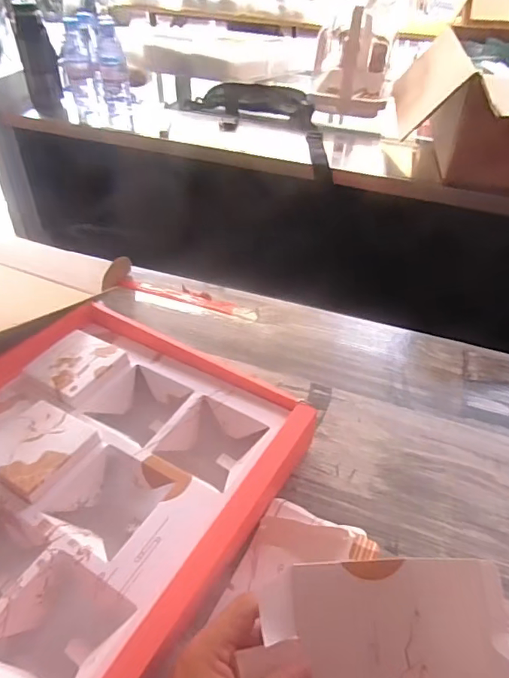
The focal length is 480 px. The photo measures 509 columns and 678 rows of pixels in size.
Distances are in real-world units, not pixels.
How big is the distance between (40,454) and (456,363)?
0.52m

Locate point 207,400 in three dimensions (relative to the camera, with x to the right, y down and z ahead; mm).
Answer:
(-52, 68, 530)

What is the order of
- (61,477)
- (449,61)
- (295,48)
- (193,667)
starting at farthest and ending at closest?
(295,48) → (449,61) → (61,477) → (193,667)

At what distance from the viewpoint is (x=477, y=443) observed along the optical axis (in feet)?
1.81

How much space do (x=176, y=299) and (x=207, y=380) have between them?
25.3 centimetres

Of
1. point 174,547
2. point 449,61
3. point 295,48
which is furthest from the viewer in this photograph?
point 295,48

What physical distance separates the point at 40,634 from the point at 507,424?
535 mm

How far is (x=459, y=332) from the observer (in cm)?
111.5

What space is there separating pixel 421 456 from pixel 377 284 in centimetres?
73.0

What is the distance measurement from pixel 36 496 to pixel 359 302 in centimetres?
96.8

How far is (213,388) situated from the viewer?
0.54 meters

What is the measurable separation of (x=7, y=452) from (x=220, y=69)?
1.18 m

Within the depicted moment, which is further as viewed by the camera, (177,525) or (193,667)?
(177,525)

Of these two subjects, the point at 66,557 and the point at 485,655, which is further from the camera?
the point at 66,557

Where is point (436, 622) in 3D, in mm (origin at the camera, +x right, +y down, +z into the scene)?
(126, 196, 330)

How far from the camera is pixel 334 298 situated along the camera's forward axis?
1.29m

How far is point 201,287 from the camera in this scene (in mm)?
785

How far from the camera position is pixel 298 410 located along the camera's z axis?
0.49 meters

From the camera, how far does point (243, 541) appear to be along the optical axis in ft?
1.43

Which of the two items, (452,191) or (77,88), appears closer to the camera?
(452,191)

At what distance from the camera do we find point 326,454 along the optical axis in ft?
1.76

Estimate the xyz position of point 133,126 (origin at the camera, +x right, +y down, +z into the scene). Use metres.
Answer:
(-0.291, -0.511, 1.152)

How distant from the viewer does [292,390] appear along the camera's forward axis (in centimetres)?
61.1
